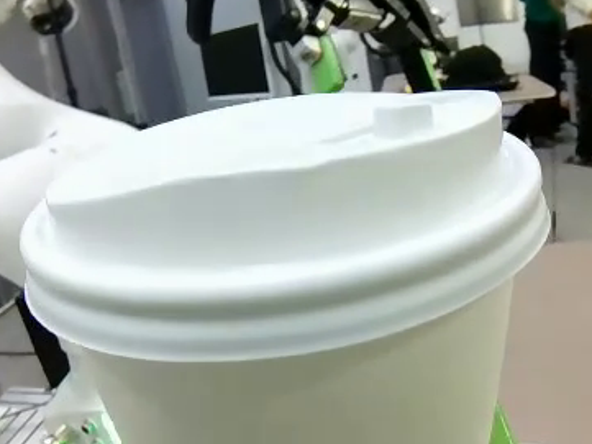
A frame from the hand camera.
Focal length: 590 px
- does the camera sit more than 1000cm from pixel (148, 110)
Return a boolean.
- false
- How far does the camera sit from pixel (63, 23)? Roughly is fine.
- The depth is 212cm.
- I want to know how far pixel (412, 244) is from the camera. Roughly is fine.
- Approximately 7cm.
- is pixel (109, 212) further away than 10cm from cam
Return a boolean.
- false
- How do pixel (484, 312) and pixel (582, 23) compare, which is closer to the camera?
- Pixel (484, 312) is closer.
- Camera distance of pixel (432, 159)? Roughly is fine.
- Approximately 7cm.
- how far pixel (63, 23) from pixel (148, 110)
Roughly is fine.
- Roughly 369cm.
